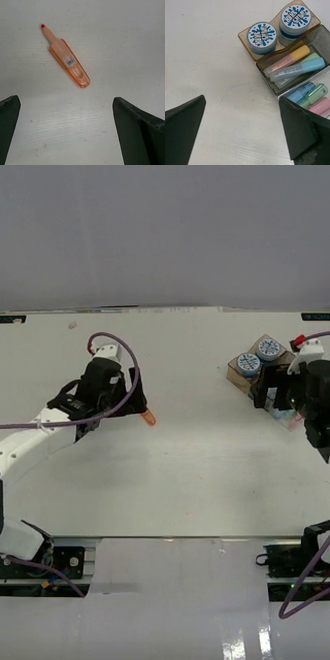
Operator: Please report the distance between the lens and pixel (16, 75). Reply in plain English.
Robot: Looks like 24.4 cm.
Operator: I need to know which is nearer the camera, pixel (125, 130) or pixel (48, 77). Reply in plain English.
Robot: Pixel (125, 130), it seems.
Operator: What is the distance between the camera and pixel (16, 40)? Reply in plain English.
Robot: Close to 24.2 cm.
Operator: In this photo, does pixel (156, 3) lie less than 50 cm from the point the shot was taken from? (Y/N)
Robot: Y.
